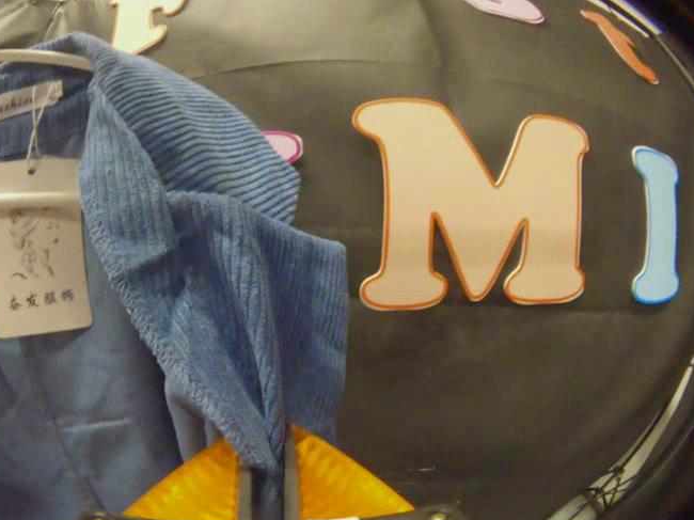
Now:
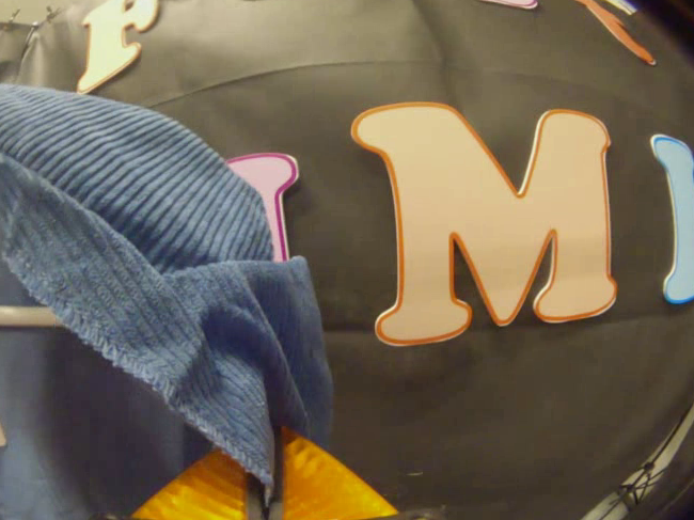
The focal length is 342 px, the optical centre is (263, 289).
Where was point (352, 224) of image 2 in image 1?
[346, 200]
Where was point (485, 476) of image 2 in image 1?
[455, 448]
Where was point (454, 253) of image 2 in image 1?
[434, 231]
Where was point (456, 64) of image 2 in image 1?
[454, 69]
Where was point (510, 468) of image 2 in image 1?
[480, 442]
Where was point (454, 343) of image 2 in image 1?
[430, 313]
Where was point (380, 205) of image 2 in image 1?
[372, 185]
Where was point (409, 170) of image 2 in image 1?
[400, 155]
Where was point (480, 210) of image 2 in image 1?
[460, 195]
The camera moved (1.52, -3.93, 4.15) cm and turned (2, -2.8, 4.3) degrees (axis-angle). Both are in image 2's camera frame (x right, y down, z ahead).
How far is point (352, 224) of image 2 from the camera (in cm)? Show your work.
Match in image 1: (346, 200)
Lens distortion: too large to triangulate
Estimated depth ≈ 36.5 cm
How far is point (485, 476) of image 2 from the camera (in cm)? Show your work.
Match in image 1: (455, 448)
Lens distortion: too large to triangulate
Estimated depth ≈ 34.4 cm
